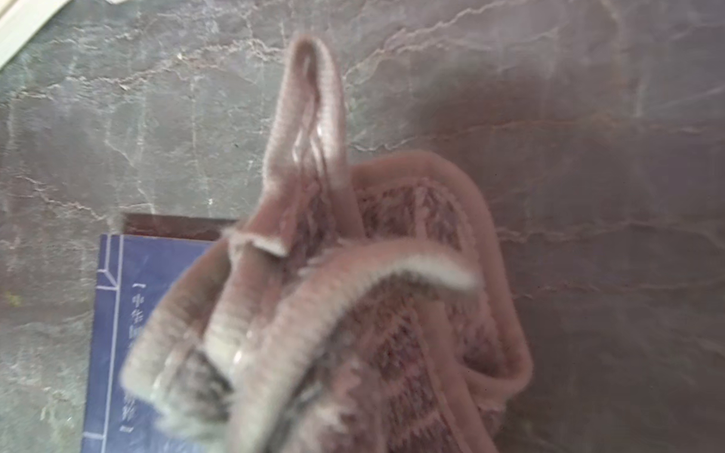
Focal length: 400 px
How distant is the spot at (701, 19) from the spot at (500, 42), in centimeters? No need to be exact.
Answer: 5 centimeters.
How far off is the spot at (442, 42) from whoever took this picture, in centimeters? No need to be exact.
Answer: 13 centimeters.
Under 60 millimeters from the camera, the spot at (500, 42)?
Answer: No.
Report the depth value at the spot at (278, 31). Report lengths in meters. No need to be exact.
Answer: 0.15 meters.
